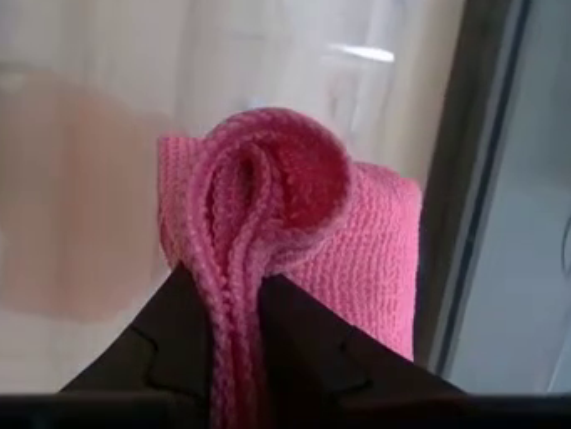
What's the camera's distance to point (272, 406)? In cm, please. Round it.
~8 cm
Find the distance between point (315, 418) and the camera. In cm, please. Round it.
~7 cm
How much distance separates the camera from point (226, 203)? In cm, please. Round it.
~9 cm
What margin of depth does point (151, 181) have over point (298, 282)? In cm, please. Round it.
~6 cm
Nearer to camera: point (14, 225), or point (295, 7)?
point (14, 225)
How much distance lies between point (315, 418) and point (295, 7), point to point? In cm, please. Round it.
~16 cm
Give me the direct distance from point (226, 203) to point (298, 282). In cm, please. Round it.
~3 cm
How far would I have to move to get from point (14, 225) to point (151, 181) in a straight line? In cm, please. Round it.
~5 cm
